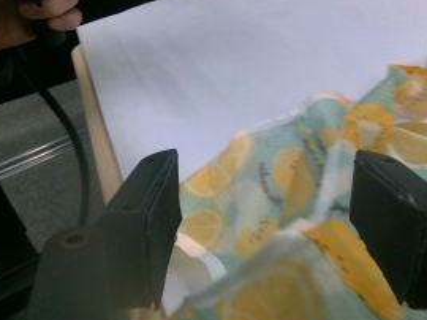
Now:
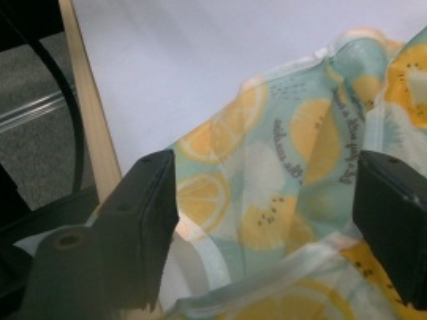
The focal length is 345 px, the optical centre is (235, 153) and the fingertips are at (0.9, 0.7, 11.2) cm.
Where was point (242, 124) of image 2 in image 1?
[234, 166]
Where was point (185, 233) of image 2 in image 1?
[191, 251]
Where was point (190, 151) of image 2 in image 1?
[192, 190]
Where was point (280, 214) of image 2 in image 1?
[266, 233]
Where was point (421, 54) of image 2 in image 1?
[368, 110]
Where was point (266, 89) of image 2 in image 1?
[252, 139]
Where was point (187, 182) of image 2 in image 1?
[190, 215]
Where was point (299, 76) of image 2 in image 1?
[278, 130]
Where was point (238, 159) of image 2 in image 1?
[231, 193]
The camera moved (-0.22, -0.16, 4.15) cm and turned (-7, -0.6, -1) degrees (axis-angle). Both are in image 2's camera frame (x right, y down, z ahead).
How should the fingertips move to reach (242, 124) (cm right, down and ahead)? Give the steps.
In image 1: (234, 166)
Lens distortion: small
Without the rotation = (234, 166) rotated by (7, 0.6, 1) degrees = (238, 124)
Parallax in x = 238 - 242 = -4 px, too small to triangulate
Depth by eye ≈ 16.8 cm
Right of the camera = (x - centre x) × depth / focal length = (242 - 235) × 16.8 / 345 = 0.3 cm
Down from the camera = (y - centre y) × depth / focal length = (124 - 153) × 16.8 / 345 = -1.4 cm
From the fingertips = (right, down, depth) - fingertips = (0.3, -1.4, 16.8) - (0.9, 0.7, 11.2) = (-0.6, -2.1, 5.6) cm
Would the fingertips close on that exact spot? no
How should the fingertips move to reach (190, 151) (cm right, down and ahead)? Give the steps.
In image 1: (192, 190)
Lens distortion: small
Without the rotation = (192, 190) rotated by (7, 0.6, 1) degrees = (196, 147)
Parallax in x = 196 - 190 = 6 px, too small to triangulate
Depth by eye ≈ 17.5 cm
Right of the camera = (x - centre x) × depth / focal length = (190 - 235) × 17.5 / 345 = -2.3 cm
Down from the camera = (y - centre y) × depth / focal length = (151 - 153) × 17.5 / 345 = -0.1 cm
From the fingertips = (right, down, depth) - fingertips = (-2.3, -0.1, 17.5) - (0.9, 0.7, 11.2) = (-3.2, -0.8, 6.3) cm
Would the fingertips close on that exact spot? no
